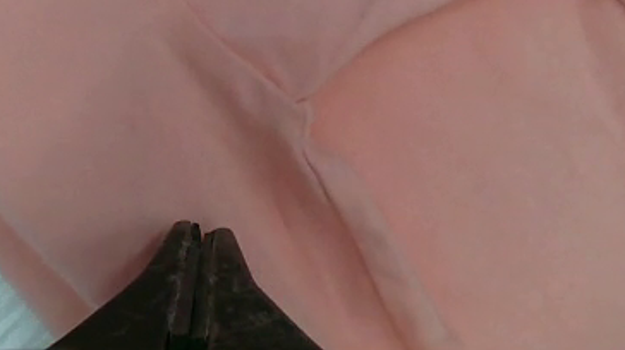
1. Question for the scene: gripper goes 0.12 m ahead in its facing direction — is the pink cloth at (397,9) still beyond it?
no
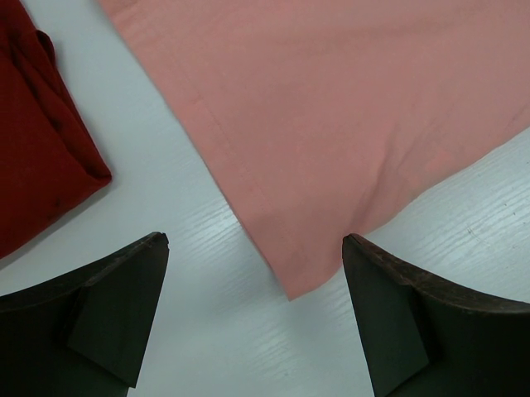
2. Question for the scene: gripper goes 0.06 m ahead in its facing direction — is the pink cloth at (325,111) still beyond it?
yes
